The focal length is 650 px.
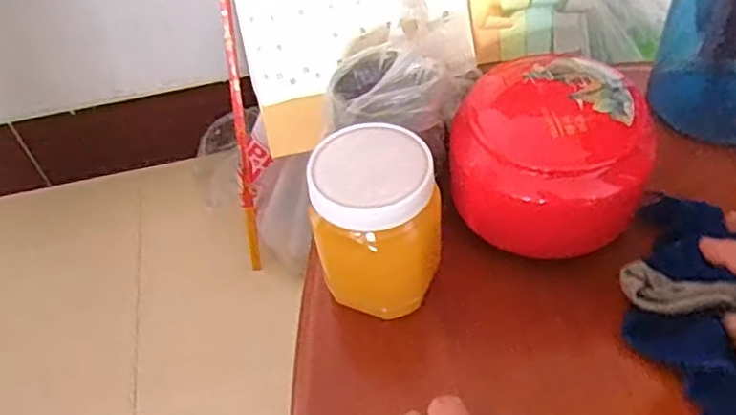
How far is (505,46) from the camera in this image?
49.5cm

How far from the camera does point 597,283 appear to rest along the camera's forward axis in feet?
1.38

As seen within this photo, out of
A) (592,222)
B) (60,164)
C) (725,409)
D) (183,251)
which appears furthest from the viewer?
(60,164)

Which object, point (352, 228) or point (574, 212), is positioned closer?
point (352, 228)

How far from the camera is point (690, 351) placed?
37.1 cm

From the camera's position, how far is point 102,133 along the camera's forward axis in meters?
1.10

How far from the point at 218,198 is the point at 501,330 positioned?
653 mm

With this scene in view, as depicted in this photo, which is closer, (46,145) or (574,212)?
(574,212)

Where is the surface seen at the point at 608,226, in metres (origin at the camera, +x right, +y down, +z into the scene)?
(0.154, 0.012, 0.417)

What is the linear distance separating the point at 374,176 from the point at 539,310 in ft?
0.49

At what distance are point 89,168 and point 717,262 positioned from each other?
1036 millimetres

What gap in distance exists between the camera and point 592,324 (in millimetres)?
405

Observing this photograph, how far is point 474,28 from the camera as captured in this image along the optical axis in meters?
0.49

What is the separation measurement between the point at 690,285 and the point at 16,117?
98.0 cm

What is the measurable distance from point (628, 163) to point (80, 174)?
3.242 feet

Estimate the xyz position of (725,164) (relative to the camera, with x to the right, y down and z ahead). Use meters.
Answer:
(0.269, -0.032, 0.489)

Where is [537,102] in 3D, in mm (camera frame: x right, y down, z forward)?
(104, -64, 397)

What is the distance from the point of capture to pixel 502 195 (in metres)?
0.41

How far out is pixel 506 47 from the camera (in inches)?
19.50

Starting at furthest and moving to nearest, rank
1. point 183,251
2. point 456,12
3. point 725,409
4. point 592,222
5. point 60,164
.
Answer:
point 60,164 > point 183,251 > point 456,12 > point 592,222 > point 725,409

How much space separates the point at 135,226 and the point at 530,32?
0.73m

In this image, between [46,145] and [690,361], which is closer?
[690,361]

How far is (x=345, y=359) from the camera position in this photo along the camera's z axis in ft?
1.33
